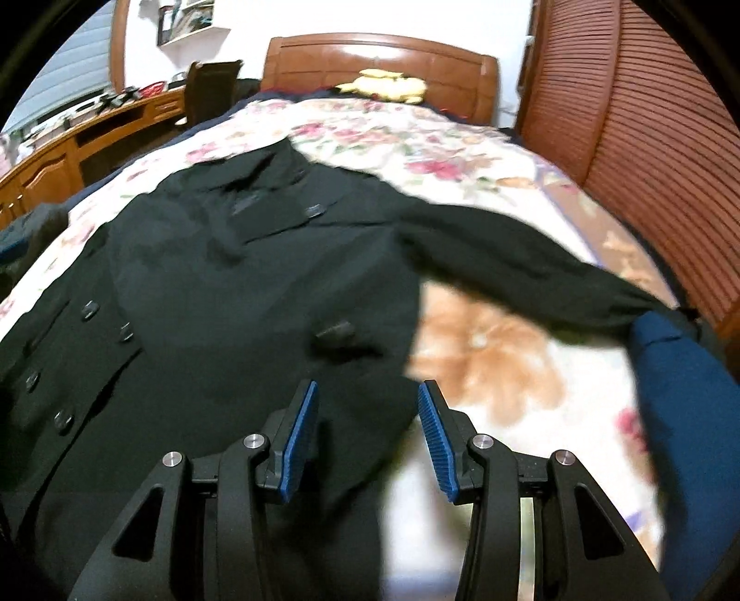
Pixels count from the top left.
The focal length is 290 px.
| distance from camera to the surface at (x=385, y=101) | 1237 mm |
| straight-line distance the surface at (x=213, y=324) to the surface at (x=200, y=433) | 83 mm |
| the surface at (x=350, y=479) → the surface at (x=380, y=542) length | 37 mm |
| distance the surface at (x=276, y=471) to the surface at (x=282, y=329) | 135 mm |
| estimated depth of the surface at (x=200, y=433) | 137 mm |
